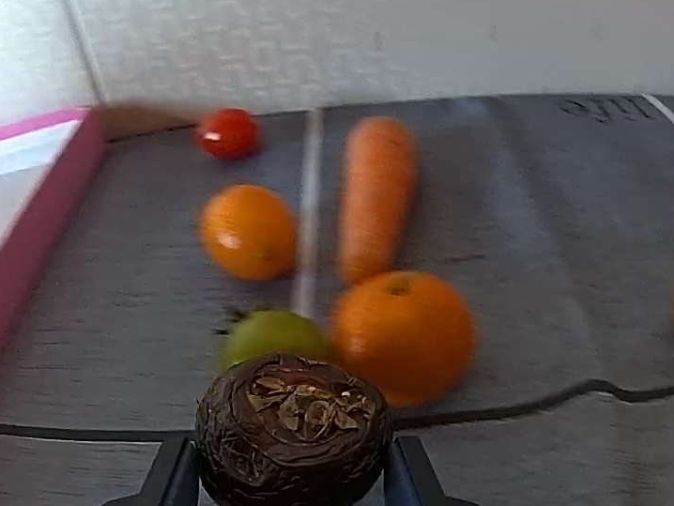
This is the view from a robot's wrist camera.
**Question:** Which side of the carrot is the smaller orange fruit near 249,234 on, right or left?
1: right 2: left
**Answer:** 2

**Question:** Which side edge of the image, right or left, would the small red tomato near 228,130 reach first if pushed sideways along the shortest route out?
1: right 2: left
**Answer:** 2

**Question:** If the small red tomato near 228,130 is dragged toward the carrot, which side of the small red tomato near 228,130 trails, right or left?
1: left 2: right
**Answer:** 1

